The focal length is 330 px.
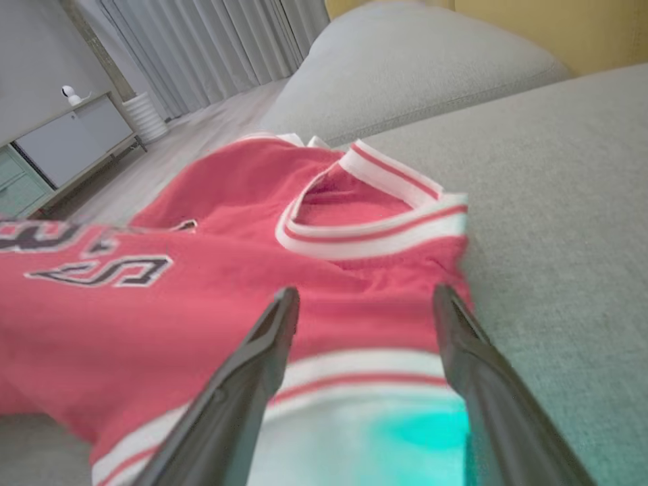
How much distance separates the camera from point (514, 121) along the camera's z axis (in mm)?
256

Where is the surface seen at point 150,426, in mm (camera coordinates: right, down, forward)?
(-68, 72, 131)

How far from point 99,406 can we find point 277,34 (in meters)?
3.763

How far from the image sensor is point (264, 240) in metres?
0.203

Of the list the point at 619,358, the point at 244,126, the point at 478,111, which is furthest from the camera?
the point at 244,126

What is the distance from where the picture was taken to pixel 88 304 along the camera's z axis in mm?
170

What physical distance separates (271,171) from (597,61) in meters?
0.498

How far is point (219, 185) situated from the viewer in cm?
26.7

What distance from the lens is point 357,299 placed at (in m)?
0.137

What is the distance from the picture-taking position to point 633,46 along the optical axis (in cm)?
38.6

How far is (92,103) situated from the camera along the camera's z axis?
2595 mm

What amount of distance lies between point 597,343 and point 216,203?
9.80 inches

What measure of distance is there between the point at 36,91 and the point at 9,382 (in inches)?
125.21

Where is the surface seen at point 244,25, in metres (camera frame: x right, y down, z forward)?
(-0.727, -2.013, 3.308)

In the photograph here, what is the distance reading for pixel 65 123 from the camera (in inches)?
92.45

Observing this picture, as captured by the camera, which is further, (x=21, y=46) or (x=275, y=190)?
(x=21, y=46)

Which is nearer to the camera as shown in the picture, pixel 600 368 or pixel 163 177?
pixel 600 368

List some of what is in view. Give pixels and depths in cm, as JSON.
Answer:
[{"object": "garment", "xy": [131, 317], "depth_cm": 16.0}]
